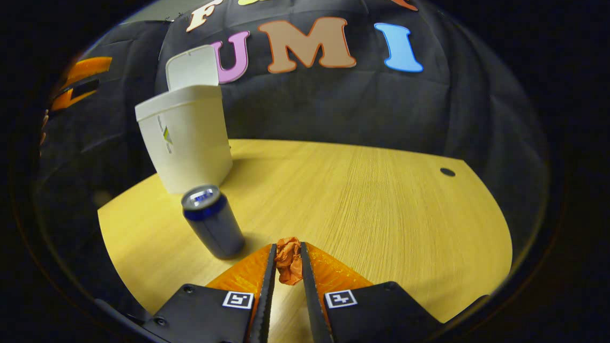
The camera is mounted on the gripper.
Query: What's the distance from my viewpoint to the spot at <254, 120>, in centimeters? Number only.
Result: 76.1
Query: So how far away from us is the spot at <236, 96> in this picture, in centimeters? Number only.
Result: 71.7
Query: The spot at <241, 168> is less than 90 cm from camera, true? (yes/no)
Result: Yes.
